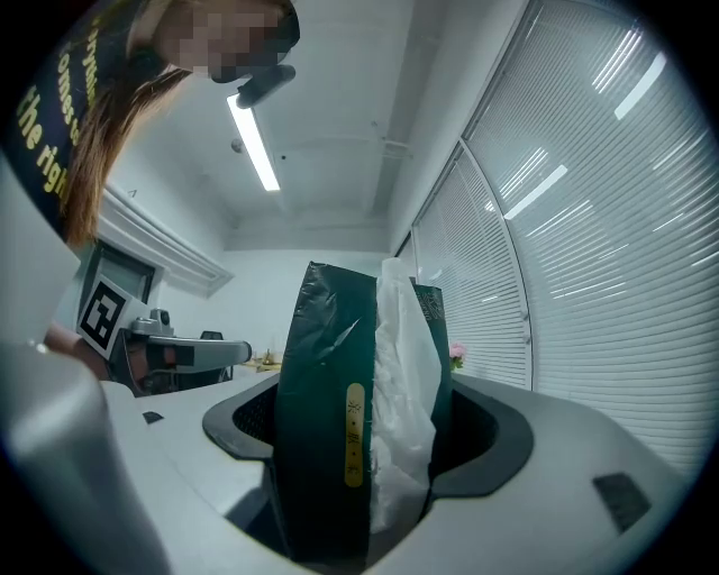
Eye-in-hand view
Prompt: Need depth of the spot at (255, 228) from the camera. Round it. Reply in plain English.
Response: I'd estimate 286 cm.

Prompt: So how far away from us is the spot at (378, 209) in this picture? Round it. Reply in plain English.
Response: 313 cm, roughly.

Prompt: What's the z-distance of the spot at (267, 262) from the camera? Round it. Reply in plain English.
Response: The depth is 269 cm.

